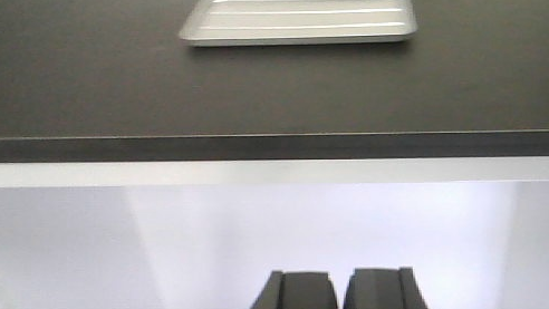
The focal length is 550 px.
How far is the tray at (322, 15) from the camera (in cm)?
59.4
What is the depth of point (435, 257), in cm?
99.5
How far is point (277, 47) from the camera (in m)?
0.544
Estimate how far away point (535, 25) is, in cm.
57.4
